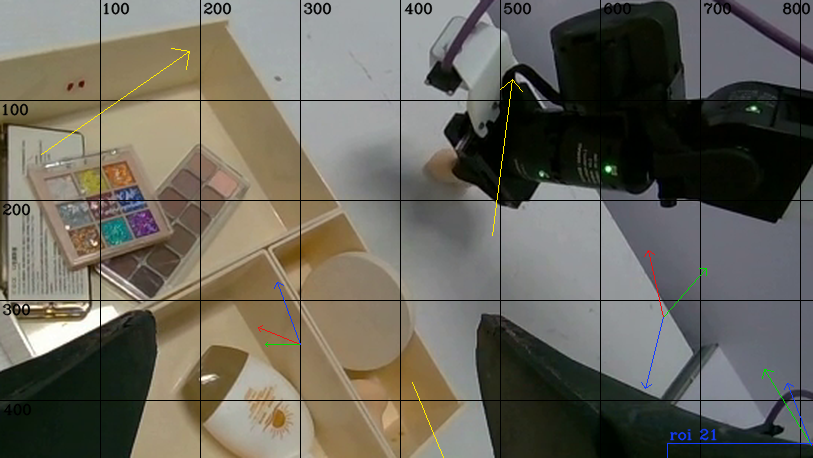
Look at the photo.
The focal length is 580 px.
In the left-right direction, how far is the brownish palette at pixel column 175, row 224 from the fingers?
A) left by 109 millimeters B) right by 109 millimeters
A

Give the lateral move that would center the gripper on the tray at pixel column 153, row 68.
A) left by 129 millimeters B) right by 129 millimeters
A

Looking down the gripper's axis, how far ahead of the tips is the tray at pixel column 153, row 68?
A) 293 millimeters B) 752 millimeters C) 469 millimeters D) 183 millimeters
A

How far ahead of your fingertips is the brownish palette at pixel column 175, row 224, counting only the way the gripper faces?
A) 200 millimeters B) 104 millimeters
A

